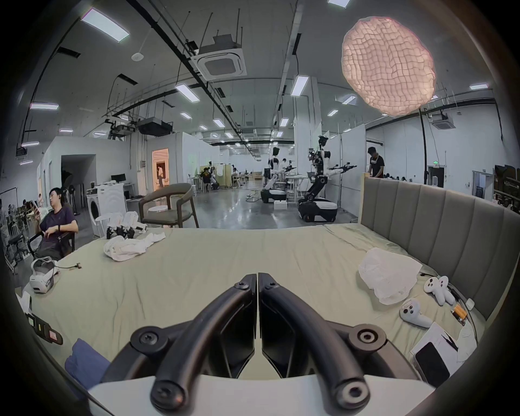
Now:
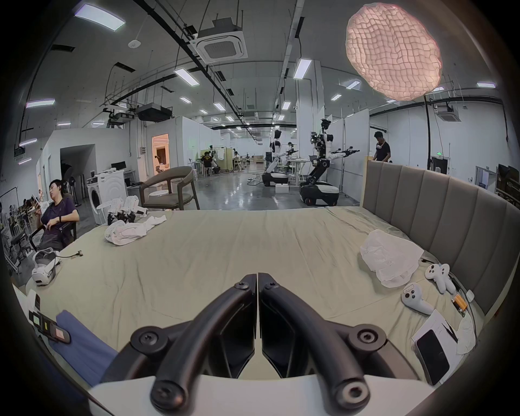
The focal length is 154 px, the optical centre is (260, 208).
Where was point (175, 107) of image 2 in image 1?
[176, 122]
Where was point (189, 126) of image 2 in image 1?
[188, 141]
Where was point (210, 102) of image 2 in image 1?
[210, 118]
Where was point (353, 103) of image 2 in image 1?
[349, 118]
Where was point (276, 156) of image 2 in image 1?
[274, 172]
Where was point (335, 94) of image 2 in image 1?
[332, 110]
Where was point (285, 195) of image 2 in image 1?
[283, 211]
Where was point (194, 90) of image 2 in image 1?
[195, 106]
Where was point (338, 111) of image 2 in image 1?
[335, 126]
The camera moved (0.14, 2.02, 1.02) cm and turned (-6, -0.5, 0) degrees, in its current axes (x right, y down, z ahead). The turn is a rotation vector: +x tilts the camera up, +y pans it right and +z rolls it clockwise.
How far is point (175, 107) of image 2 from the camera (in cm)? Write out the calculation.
In image 1: (176, 122)
Lens distortion: too large to triangulate
Depth by eye ~ 562.5 cm
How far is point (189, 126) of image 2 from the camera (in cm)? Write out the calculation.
In image 1: (188, 141)
Lens distortion: too large to triangulate
Depth by eye ~ 616.2 cm
